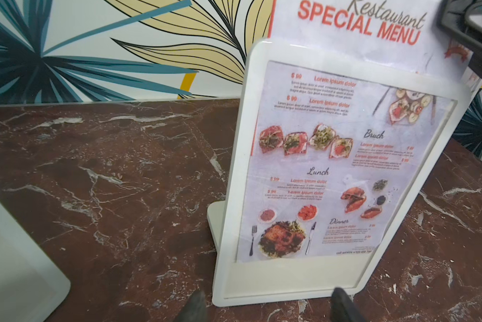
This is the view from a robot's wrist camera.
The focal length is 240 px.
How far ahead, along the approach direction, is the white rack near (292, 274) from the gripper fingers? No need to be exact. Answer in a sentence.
Ignoring sideways offset, the white rack near (292, 274) is ahead of the fingertips along the gripper's axis by 10 cm.
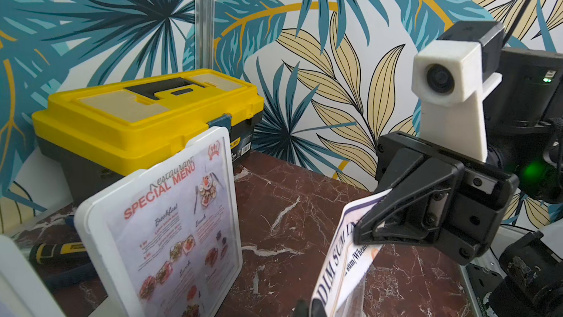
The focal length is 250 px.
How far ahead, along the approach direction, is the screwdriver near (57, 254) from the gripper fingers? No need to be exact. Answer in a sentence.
Ignoring sideways offset, the screwdriver near (57, 254) is ahead of the fingertips along the gripper's axis by 18 cm.
